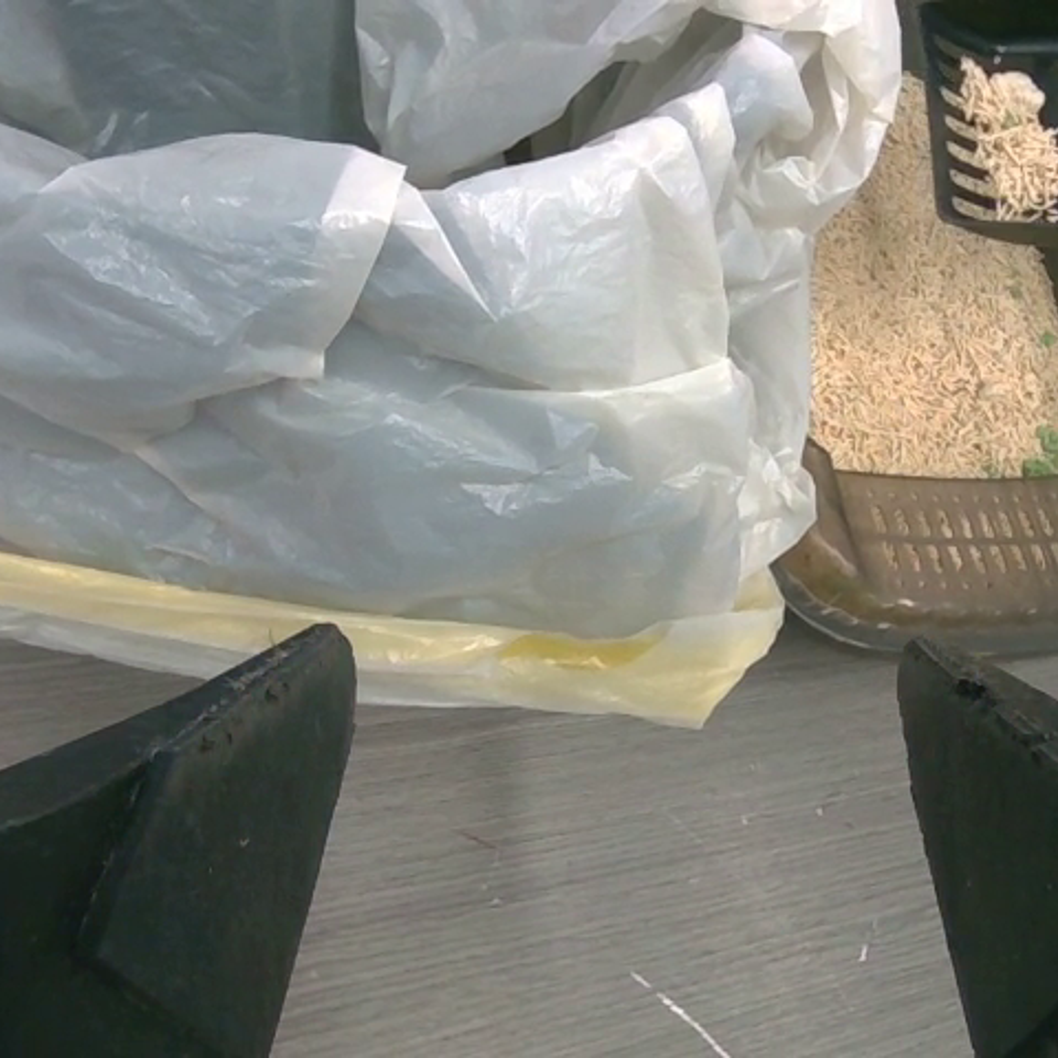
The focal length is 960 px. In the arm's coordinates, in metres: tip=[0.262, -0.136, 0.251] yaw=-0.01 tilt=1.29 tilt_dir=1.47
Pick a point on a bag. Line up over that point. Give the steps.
Bag: pixel (142, 347)
Where the gripper would land: (445, 817)
Gap right in the image: about -0.073 m
Gap up in the image: about 0.032 m
Image right, in the arm's axes = (cos(yaw), sin(yaw)) = (cos(-0.01), sin(-0.01)) = (1.000, -0.010)
Image up, in the arm's axes = (-sin(yaw), cos(yaw)) = (0.010, 1.000)
Move = gap right * image right + gap up * image up = -0.073 * (1.000, -0.010) + 0.032 * (0.010, 1.000) = (-0.073, 0.033) m
Goal = tip + move = (0.262, -0.136) + (-0.073, 0.033) = (0.189, -0.103) m
Length of the move = sqrt((-0.073)^2 + 0.033^2) = 0.080 m
Lined up before moving (within 0.02 m)? 0.080 >= 0.02, so no
